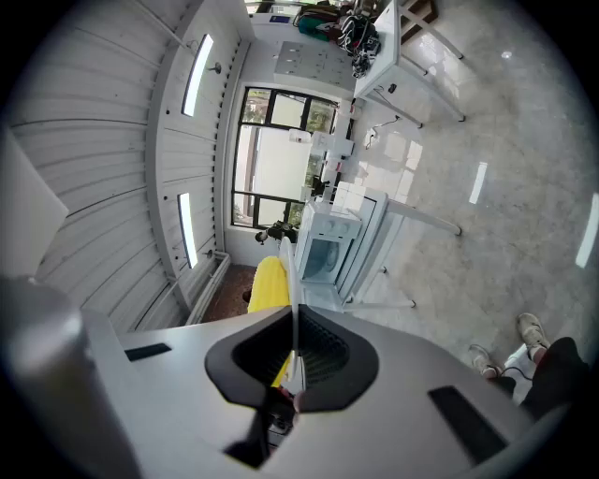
Can you measure point (268, 119) to the microwave located at (328, 249), in cm?
346 cm
Next, the distance between point (354, 150) and point (197, 288). Answer in cm.
460 cm
Point (186, 161) or the microwave located at (328, 249), which one's closer?
The microwave located at (328, 249)
What distance is point (172, 273) from the camera at, in cm?
175 cm
what depth is point (268, 119) at
Answer in cm.
268 cm
Length of the straight line joining point (172, 273) and point (312, 273), in cm?
224 cm
what's the real distance point (224, 149) to point (186, 161)
Answer in cm.
107 cm
the depth at point (354, 150), in cm?
246 cm
